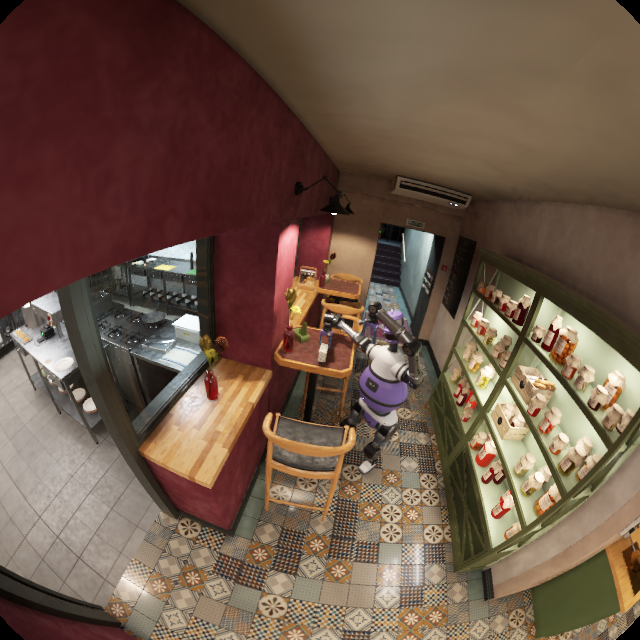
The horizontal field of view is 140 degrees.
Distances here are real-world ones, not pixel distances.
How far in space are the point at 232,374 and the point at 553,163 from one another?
2497 millimetres

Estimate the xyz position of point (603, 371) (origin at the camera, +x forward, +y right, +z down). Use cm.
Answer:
(88.0, 168.7, 30.7)

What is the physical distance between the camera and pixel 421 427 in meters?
2.84

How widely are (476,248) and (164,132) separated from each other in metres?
3.75

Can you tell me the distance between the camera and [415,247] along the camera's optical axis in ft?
21.44

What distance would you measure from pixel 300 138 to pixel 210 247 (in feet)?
3.13

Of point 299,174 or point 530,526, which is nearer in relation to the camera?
point 530,526

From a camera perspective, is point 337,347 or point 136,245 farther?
point 337,347

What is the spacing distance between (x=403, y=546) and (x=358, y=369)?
257.2cm

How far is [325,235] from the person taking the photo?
13.028 ft

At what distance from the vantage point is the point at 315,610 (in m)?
1.00

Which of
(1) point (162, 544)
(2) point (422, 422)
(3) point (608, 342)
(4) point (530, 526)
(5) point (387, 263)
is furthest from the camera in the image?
(5) point (387, 263)

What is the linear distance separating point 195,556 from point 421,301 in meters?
5.18

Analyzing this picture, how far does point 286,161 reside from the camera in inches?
52.47

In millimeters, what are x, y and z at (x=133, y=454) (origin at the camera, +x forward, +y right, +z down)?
(1056, -1026, 740)

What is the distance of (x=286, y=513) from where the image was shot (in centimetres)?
175.4

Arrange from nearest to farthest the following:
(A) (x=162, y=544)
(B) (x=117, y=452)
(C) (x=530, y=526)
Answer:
(C) (x=530, y=526) < (A) (x=162, y=544) < (B) (x=117, y=452)

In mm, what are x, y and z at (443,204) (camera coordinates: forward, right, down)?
(3325, 1821, -1703)

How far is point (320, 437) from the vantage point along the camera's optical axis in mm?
1662

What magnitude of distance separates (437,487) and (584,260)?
238.2 centimetres

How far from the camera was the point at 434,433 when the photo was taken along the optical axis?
2.75m

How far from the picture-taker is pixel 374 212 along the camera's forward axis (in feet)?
13.06

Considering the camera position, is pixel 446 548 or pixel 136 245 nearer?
pixel 136 245
